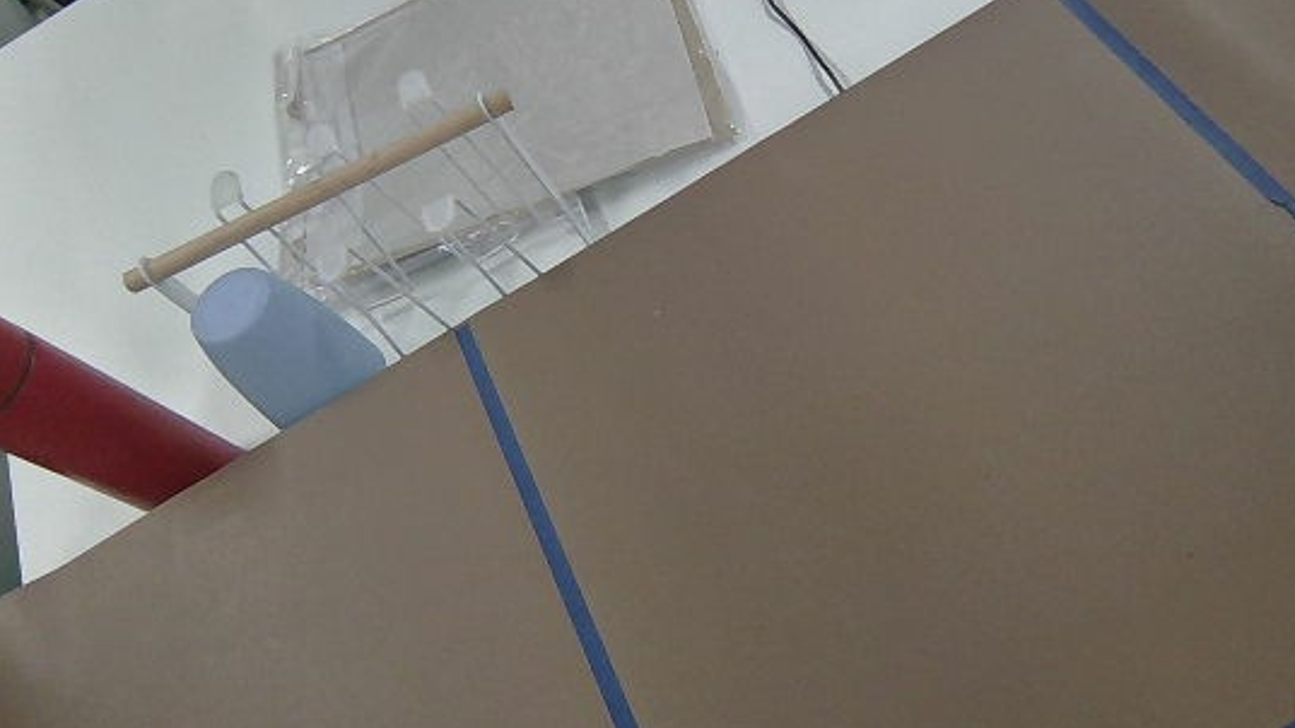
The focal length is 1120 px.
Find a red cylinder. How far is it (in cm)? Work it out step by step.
Location: (37, 403)
Edges: (49, 468), (101, 373)
Size in the image = sqrt((101 - 49)^2 + (468 - 373)^2) = 108 px
Real size: about 5.8 cm
Depth = focal length * real size / size in the image = 1120 * 5.8 / 108 = 60.1 cm
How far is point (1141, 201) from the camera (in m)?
0.573
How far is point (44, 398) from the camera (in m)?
0.602
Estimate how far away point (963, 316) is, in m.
0.572
